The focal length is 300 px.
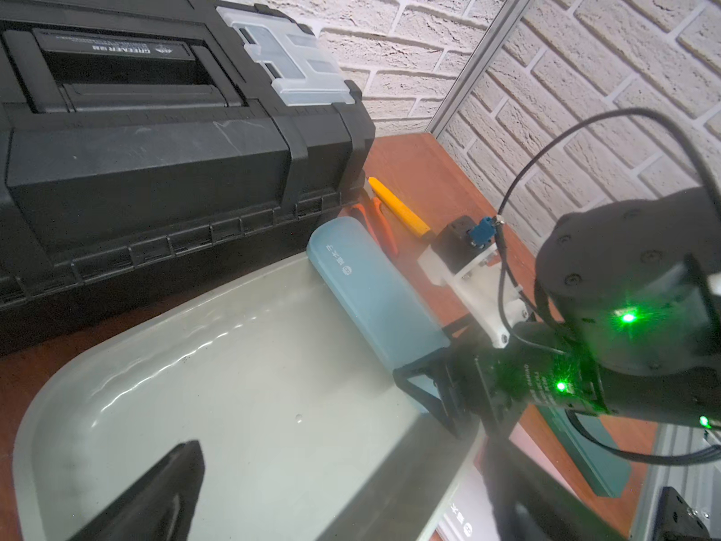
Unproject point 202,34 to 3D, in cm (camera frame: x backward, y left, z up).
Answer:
(-25.3, 13.3, 18.5)

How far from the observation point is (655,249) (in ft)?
0.494

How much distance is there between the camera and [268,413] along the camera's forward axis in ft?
0.939

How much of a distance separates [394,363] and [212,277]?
203 mm

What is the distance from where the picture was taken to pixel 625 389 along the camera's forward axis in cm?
18.8

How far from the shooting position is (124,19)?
0.222 meters

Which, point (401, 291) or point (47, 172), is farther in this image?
point (401, 291)

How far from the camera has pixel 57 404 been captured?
0.191 m

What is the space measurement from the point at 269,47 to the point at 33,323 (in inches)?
11.37

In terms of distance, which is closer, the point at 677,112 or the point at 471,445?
the point at 471,445

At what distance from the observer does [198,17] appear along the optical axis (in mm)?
262

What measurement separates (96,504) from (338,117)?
0.345 meters

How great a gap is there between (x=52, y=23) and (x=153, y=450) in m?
0.293

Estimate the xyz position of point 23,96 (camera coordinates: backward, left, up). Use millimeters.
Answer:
(-158, 184, 89)

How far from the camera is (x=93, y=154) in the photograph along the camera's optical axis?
0.165m

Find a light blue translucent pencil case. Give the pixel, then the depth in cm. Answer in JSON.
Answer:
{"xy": [369, 290], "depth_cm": 32.3}

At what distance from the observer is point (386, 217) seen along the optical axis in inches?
20.74

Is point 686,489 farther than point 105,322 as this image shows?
Yes
